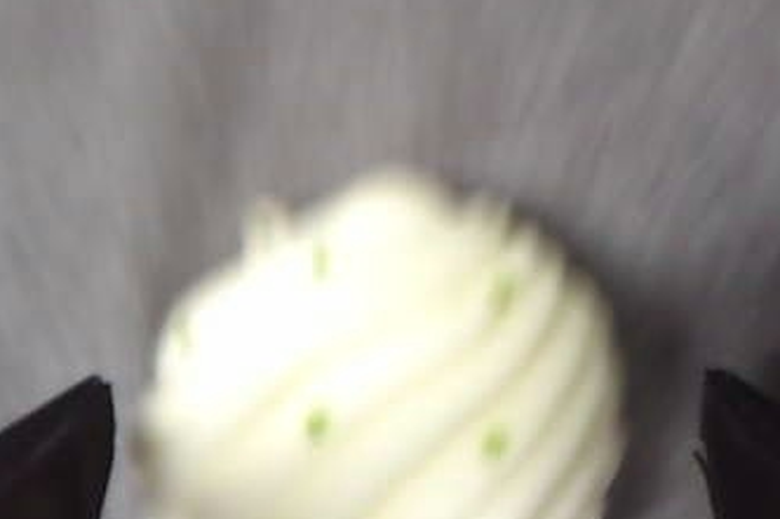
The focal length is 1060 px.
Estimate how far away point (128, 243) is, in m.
0.14
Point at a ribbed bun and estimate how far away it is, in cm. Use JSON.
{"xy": [384, 419], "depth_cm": 11.4}
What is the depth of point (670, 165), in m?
0.14
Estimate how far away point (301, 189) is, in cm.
14.0
